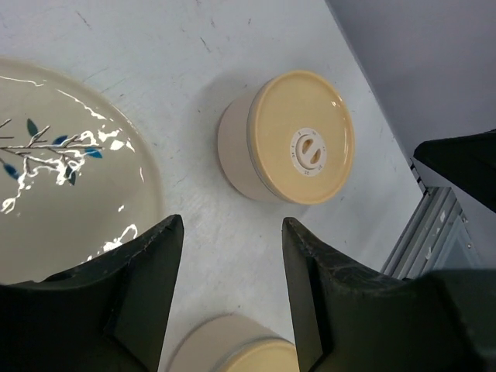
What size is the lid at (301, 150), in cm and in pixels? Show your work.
Physical size: about 11.1 cm
Opposite edges: (301, 70), (301, 203)
Size in the image = 203 - 70 = 133 px
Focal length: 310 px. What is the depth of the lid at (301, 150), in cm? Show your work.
Distance = focal length * physical size / size in the image = 310 * 11.1 / 133 = 25.9 cm
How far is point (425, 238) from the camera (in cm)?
49.4
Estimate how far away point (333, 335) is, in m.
0.064
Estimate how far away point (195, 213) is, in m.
0.281
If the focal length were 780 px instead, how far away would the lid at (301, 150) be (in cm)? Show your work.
Distance = focal length * physical size / size in the image = 780 * 11.1 / 133 = 65.1 cm
